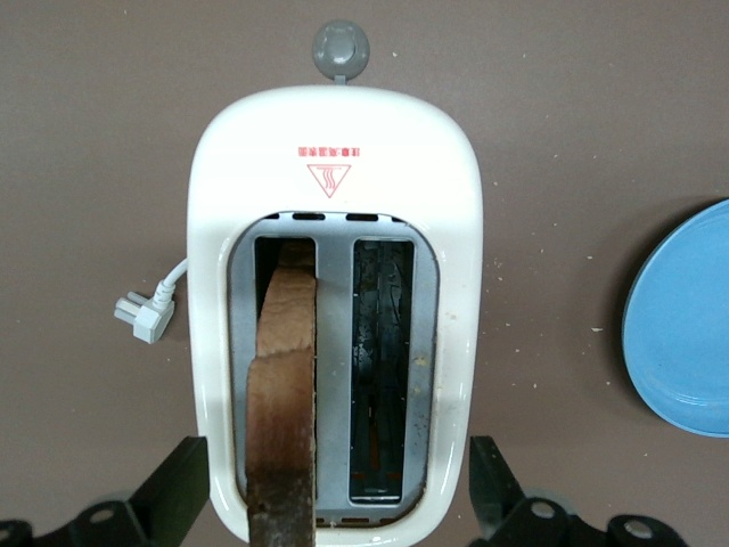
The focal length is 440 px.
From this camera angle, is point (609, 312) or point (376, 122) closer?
point (376, 122)

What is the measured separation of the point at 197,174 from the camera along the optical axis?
17.5 cm

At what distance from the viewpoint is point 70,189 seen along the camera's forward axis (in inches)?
12.92

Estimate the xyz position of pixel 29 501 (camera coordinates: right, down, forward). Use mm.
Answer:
(-298, 196, 386)

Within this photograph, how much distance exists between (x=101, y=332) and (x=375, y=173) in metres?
0.294

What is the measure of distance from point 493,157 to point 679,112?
0.141m

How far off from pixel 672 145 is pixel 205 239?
342 mm

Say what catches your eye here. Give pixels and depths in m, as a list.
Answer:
- bread slice (285,386): 0.128 m

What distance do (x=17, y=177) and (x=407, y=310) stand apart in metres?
0.320

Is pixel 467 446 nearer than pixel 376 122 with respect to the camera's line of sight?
No

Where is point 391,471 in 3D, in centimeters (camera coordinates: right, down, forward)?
(1.1, 9.4, 21.4)

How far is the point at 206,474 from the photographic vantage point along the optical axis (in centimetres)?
15.0

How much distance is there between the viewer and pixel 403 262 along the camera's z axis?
19.7 cm

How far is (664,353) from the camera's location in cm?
35.8

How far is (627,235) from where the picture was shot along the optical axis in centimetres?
34.3

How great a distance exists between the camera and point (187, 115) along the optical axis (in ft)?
1.045

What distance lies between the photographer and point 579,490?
1.290 ft

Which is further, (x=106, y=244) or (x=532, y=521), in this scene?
(x=106, y=244)
